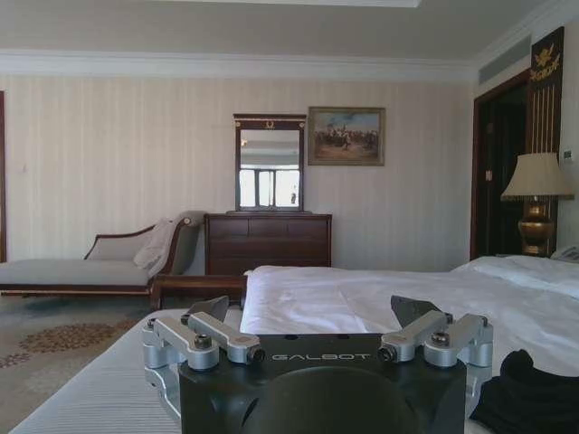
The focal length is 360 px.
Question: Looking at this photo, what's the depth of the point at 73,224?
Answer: About 363.5cm

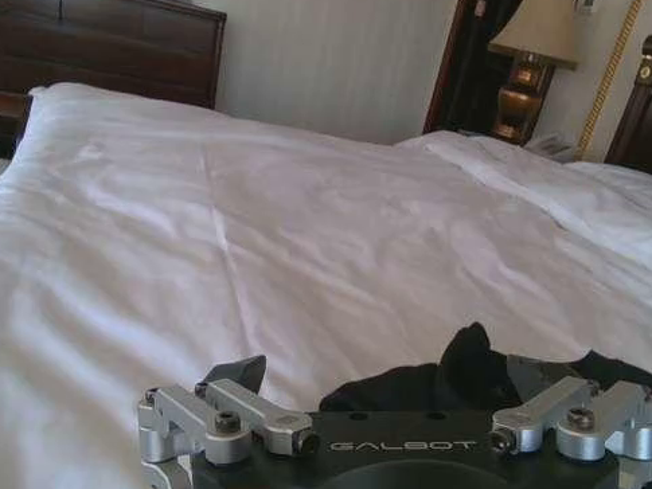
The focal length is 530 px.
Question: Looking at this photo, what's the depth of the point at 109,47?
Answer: About 267.1cm

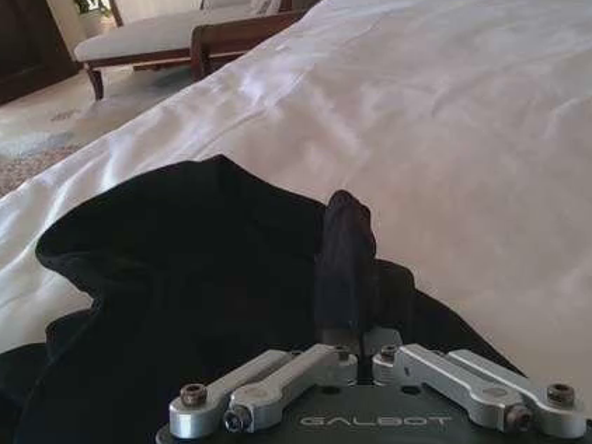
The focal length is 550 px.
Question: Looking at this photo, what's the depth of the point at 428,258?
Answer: About 37.2cm

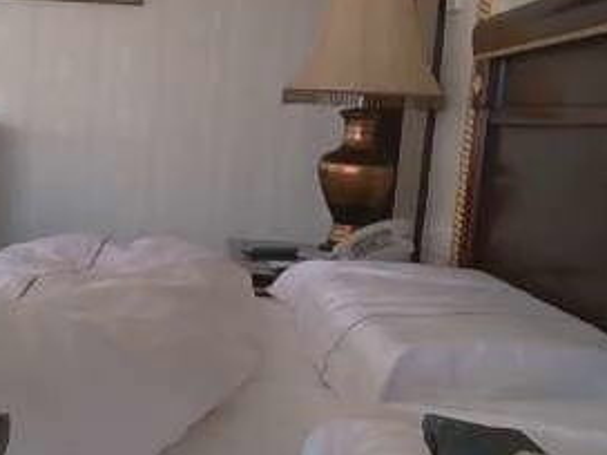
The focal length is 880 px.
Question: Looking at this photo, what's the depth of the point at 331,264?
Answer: About 168.1cm

